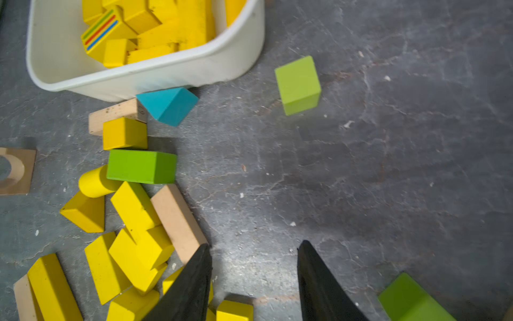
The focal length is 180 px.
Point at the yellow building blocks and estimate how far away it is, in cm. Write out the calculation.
Position in the image: (133, 211)
Endpoints: (120, 216), (149, 199)
Apparent span = √((149 - 120)² + (216 - 199)²) = 34 px
Physical span ≈ 3.5 cm
Depth = focal length · physical span / apparent span = 180 · 3.5 / 34 = 18.5 cm
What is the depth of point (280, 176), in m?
0.169
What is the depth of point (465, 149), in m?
0.135
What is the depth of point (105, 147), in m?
0.191
